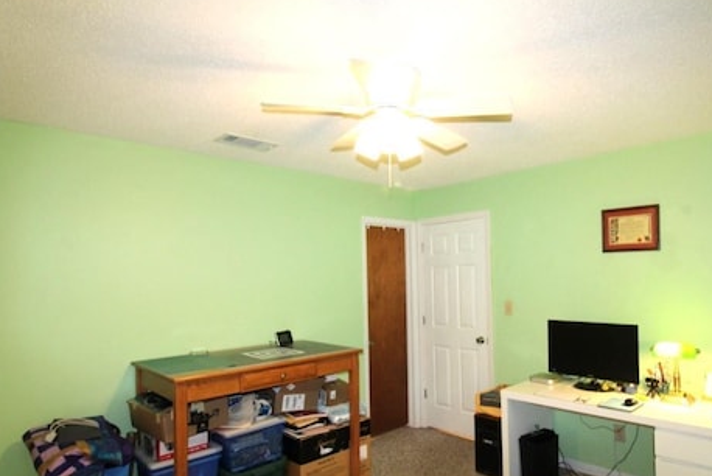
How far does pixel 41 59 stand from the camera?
2064 millimetres

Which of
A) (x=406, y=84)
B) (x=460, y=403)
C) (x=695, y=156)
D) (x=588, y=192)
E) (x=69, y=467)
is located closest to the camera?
(x=406, y=84)

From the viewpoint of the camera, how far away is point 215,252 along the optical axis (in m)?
3.40

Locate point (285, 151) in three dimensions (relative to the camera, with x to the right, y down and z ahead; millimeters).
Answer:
(-475, -593, 3371)

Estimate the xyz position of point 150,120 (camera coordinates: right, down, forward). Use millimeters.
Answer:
(-1116, -635, 2759)

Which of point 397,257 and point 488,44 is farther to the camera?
point 397,257

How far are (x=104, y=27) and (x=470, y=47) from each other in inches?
51.9

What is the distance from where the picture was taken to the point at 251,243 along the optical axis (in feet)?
11.8

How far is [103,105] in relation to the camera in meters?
2.54

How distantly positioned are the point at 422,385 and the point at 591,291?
6.47ft

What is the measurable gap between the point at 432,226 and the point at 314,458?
2456mm

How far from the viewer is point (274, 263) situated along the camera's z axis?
369 centimetres

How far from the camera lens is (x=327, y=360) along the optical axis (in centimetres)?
301

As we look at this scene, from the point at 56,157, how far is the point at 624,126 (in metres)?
3.33

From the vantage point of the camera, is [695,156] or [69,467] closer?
[69,467]

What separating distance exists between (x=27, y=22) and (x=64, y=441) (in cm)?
188

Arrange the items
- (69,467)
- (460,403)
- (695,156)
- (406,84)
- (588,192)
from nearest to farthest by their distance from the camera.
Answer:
(406,84) < (69,467) < (695,156) < (588,192) < (460,403)

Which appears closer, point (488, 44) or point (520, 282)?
point (488, 44)

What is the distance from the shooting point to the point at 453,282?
430cm

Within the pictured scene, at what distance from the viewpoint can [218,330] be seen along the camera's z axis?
3.36 meters

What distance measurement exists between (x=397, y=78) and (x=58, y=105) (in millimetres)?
1844

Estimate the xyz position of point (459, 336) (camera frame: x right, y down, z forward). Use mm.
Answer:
(988, 938, 4226)

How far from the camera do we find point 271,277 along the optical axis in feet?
12.0
